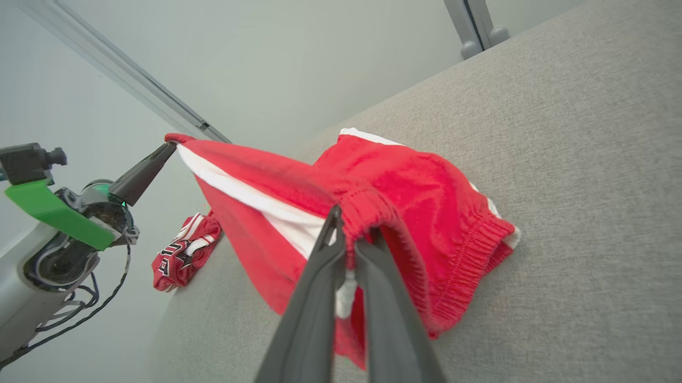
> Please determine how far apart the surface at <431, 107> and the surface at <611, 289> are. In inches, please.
9.9
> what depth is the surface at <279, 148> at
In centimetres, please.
111.2
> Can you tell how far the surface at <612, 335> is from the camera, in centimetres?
12.1
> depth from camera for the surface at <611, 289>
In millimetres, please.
129
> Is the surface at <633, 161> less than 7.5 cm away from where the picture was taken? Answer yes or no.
no
